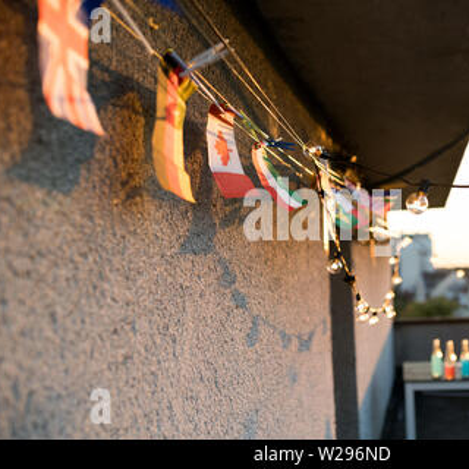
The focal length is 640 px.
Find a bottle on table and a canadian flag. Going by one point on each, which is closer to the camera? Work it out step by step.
Bottle on table: pixel (437, 359), depth ≈ 372.9 cm
Canadian flag: pixel (226, 154), depth ≈ 156.0 cm
Compare the depths: 156.0 < 372.9
Answer: canadian flag
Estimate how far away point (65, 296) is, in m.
1.284
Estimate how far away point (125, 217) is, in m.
1.386
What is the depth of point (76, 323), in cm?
129.9
